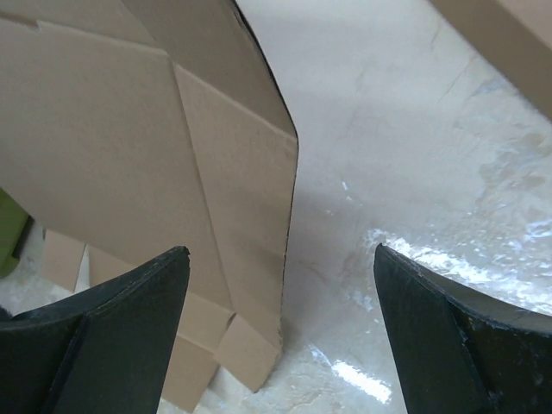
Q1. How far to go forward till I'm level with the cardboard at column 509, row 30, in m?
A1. 0.203 m more.

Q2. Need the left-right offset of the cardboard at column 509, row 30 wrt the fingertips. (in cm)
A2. Estimate: 18.3 cm right.

